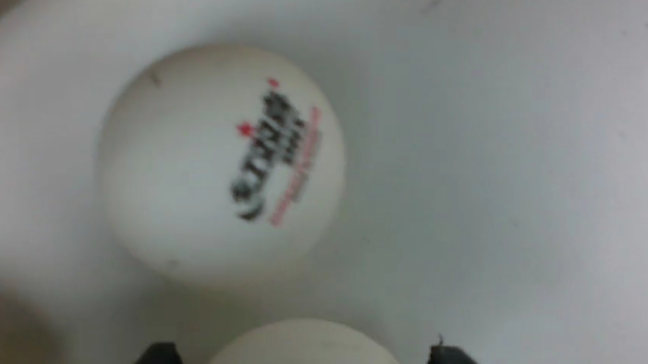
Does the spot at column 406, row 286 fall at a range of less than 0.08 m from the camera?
Nope.
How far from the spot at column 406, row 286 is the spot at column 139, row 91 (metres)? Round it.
0.06 m.
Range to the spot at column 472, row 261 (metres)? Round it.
0.14 m.
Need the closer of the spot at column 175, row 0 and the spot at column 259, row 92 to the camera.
The spot at column 259, row 92.
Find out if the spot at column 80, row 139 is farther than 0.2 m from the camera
Nope.
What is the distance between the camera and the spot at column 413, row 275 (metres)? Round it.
0.13 m.
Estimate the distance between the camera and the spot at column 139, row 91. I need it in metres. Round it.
0.10 m.
